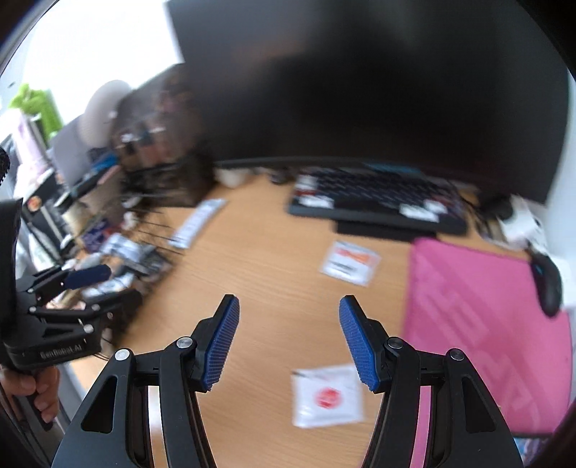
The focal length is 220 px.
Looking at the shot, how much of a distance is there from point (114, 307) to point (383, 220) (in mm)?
349

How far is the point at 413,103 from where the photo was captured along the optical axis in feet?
0.588

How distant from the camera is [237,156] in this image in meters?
0.326

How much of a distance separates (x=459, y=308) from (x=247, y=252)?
1.029 feet

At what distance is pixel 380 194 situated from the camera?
33.8 cm

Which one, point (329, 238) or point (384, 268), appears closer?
point (384, 268)

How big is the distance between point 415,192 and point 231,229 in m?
0.331

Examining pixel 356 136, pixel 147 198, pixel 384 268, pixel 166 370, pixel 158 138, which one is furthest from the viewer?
pixel 147 198

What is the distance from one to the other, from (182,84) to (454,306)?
0.606 metres

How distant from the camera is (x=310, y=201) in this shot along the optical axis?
367 mm

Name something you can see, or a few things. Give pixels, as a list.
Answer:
- pink mat [478,324]

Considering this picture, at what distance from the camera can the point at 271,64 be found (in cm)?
20.1

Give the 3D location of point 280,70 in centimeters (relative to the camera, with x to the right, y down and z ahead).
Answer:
(-0.7, -20.3, 20.4)

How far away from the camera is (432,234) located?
291 mm

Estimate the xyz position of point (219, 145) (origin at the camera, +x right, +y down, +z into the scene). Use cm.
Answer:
(-10.7, -15.4, 31.9)

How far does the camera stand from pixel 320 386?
187mm

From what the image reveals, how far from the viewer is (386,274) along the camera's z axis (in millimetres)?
266

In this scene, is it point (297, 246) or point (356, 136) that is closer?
point (356, 136)
